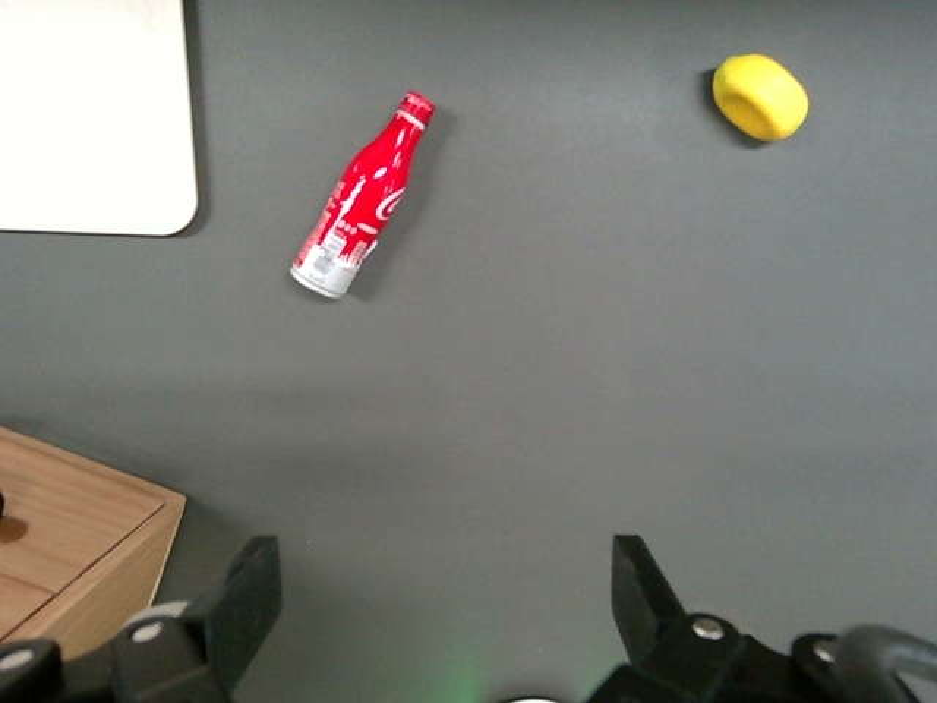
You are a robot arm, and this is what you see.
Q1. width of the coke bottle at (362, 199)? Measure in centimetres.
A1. Around 5.2 centimetres.

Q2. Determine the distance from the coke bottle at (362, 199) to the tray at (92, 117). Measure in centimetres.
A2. Around 26.0 centimetres.

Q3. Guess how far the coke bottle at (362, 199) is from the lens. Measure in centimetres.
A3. Around 47.5 centimetres.

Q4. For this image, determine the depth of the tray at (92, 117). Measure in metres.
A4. Around 0.499 metres.

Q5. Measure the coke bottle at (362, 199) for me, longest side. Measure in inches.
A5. Around 7.4 inches.

